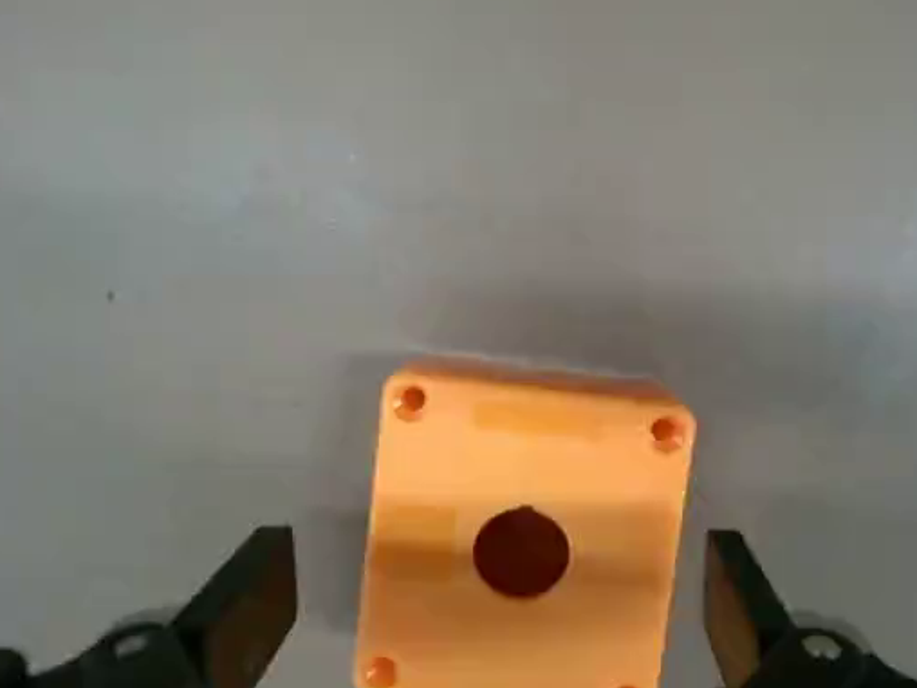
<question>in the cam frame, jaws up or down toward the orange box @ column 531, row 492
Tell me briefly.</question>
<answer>The answer is up.</answer>
